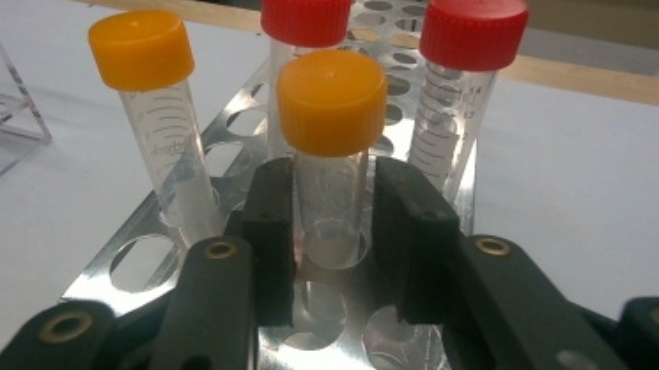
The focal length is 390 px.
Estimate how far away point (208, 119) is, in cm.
27.6
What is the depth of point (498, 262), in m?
0.07
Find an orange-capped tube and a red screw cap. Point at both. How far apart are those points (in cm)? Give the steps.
Orange-capped tube: at (330, 82), depth ≈ 6.3 cm
Red screw cap: at (477, 18), depth ≈ 7.7 cm
Offset in the image plane ≈ 3.5 cm
Depth offset = 7.7 − 6.3 = 1.4 cm
Straight-line distance = √(offset in the image plane² + depth offset²) = √(3.5² + 1.4²) = 3.8 cm
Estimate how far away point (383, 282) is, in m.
0.09
